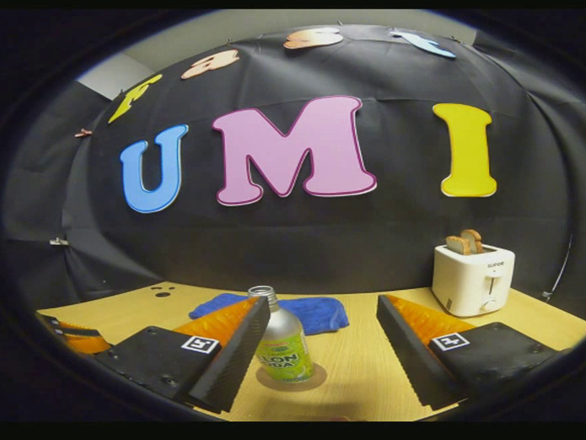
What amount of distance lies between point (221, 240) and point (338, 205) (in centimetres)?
32.9

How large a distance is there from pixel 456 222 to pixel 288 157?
17.94 inches

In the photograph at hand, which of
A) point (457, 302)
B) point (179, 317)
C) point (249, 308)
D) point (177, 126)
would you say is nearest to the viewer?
point (249, 308)

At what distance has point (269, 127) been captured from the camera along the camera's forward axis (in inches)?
18.85

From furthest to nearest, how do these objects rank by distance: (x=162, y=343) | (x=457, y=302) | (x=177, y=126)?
(x=177, y=126) > (x=457, y=302) > (x=162, y=343)

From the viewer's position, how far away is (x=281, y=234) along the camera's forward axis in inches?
20.50

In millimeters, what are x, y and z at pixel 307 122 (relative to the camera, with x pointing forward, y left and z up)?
(459, -27, 260)

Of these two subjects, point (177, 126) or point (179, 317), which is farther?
point (177, 126)

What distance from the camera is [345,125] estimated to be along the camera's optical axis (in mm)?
442

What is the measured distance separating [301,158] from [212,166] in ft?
0.797

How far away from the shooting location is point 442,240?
0.441 meters

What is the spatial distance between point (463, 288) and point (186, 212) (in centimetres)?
70.1

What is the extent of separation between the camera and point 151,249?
23.14 inches

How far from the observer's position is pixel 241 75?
495mm

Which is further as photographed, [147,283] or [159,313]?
[147,283]

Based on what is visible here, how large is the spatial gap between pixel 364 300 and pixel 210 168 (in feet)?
1.842

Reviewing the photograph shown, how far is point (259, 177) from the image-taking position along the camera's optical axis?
50.1 centimetres

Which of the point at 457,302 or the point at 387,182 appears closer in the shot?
the point at 457,302

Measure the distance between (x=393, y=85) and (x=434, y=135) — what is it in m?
0.190

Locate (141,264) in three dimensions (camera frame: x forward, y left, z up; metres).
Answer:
(0.585, 0.528, -0.167)

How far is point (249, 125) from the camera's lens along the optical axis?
0.488 metres

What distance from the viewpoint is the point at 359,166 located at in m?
0.450

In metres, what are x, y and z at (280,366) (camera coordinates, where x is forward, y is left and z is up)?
(0.194, 0.021, -0.191)
